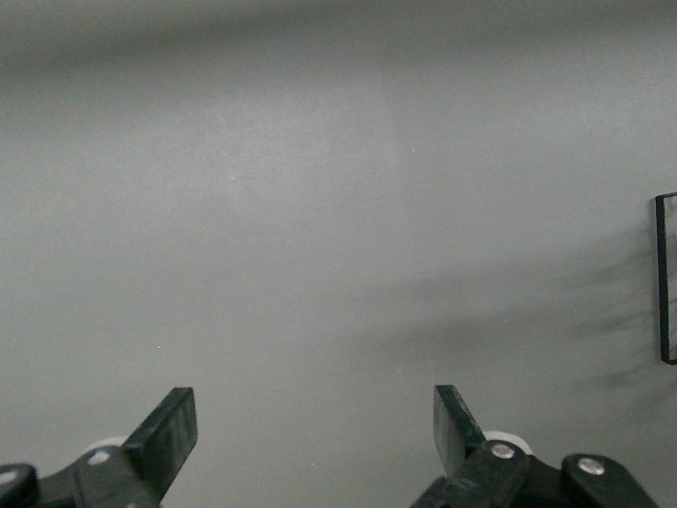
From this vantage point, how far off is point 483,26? 494 mm.
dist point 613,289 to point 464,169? 254 mm.
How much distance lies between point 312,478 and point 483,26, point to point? 639 mm.
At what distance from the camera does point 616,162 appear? 514 mm.
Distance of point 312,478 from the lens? 581 mm.
